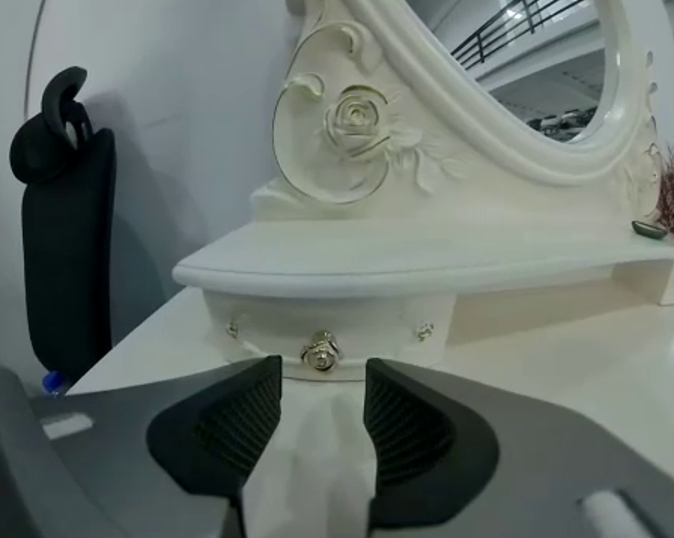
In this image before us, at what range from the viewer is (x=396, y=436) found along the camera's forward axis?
78mm

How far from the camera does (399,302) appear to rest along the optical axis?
0.425 ft

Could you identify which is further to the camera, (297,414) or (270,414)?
(297,414)

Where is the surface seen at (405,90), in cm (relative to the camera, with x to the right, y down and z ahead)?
(6.6, -16.7, 17.4)

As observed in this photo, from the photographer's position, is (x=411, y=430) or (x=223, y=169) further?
(x=223, y=169)

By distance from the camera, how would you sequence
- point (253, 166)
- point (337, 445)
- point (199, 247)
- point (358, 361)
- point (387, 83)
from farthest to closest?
point (199, 247)
point (253, 166)
point (387, 83)
point (358, 361)
point (337, 445)

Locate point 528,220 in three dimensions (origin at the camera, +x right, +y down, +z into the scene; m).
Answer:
(0.216, -0.051, 0.209)

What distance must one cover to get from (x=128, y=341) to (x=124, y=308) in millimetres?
343

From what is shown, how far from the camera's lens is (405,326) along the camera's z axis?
5.42 inches

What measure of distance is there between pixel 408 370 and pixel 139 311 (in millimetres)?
555

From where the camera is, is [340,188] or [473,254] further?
[340,188]

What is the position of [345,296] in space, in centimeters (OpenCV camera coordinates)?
(0.4, 1.4, 11.2)

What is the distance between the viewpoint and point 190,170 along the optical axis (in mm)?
290

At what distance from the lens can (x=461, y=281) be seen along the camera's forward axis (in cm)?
11.2

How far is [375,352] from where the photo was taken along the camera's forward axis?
144mm

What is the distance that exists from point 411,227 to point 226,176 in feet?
0.866

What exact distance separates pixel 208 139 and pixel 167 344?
27.8 cm

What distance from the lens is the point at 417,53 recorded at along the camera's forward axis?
15.1 cm

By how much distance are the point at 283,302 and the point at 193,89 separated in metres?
0.355

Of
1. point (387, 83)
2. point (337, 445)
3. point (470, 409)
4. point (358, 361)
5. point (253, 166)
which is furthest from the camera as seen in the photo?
point (253, 166)

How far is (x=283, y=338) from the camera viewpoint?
0.143m

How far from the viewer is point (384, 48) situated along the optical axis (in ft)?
0.507
